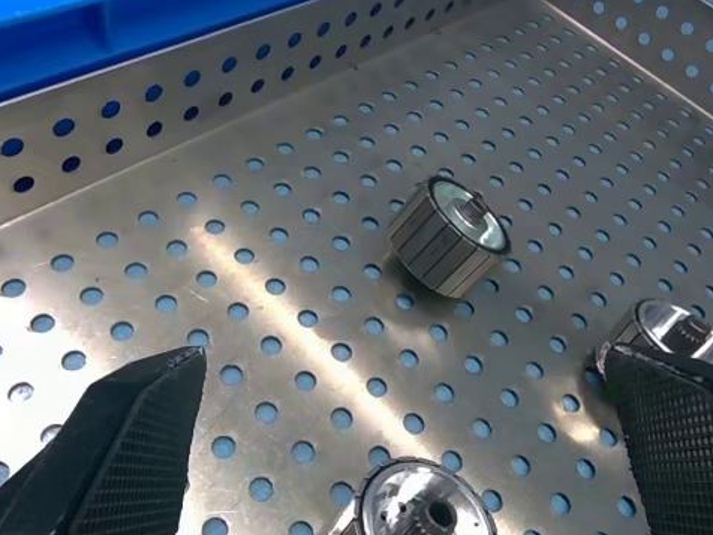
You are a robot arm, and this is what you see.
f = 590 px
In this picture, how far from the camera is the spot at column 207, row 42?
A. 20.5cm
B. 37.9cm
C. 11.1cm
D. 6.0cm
A. 20.5cm
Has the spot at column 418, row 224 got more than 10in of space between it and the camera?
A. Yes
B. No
B. No
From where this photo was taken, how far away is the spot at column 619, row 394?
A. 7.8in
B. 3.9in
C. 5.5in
B. 3.9in
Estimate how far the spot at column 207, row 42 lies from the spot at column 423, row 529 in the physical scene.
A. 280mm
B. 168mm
B. 168mm
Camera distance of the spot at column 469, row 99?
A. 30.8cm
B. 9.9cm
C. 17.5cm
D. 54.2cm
A. 30.8cm
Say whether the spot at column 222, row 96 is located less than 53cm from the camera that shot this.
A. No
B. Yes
B. Yes
